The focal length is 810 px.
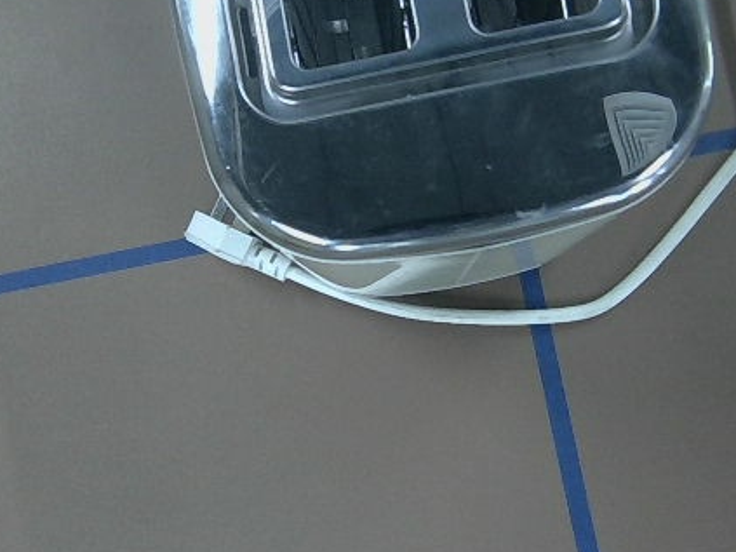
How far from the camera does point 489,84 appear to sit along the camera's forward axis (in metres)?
0.225

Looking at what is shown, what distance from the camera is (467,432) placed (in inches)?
15.56

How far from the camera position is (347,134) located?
22.6cm

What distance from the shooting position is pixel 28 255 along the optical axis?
1.365ft

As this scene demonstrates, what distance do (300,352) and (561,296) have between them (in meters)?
0.132

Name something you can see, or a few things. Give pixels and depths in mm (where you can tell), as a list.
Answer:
- chrome toaster (437, 56): 227 mm
- white cord (653, 267)

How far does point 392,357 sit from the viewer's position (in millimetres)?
401

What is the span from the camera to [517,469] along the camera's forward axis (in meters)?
0.392

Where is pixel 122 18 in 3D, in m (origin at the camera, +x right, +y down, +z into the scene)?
(-0.130, -0.136, 0.425)

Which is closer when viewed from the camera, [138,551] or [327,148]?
[327,148]

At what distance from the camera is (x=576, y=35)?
226mm

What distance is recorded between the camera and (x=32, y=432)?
0.407 meters

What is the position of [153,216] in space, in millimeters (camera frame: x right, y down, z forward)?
(-110, -30, 414)

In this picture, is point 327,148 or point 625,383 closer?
point 327,148

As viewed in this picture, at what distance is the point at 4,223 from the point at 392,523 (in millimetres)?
251

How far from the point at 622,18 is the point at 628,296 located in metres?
0.197

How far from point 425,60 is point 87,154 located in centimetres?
25.2
